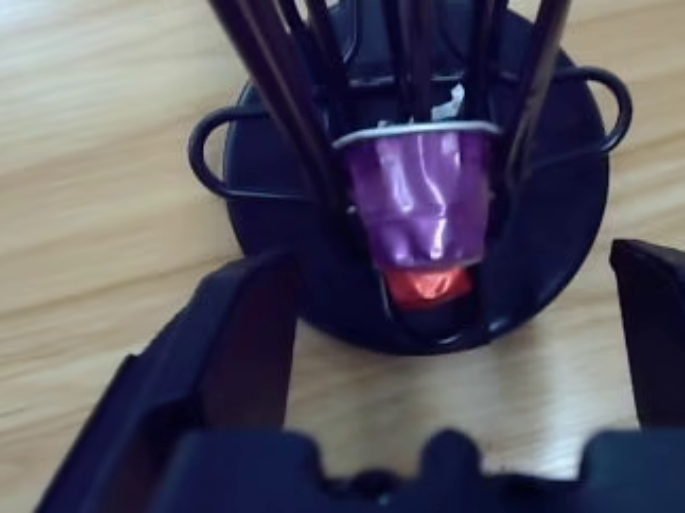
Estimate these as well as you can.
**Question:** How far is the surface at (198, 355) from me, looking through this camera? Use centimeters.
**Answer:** 8.8 cm

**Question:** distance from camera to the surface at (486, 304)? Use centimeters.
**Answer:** 16.3 cm

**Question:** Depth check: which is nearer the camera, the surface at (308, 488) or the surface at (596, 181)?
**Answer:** the surface at (308, 488)

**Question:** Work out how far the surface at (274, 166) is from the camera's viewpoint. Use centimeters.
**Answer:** 18.3 cm

